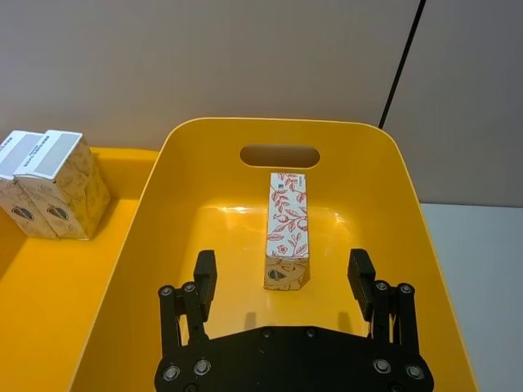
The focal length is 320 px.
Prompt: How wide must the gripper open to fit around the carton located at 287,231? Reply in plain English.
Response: The real-world width of the carton located at 287,231 is close to 36 mm.

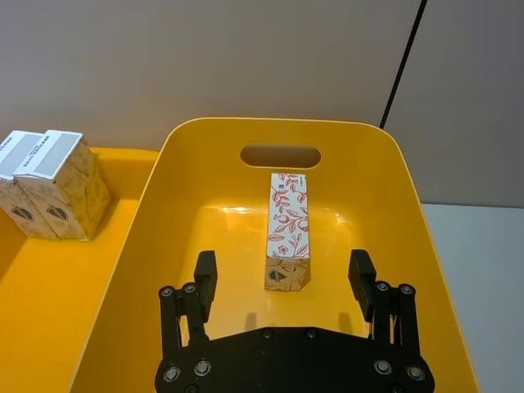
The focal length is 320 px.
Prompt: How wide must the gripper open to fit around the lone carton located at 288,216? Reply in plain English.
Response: The real-world width of the lone carton located at 288,216 is close to 36 mm.

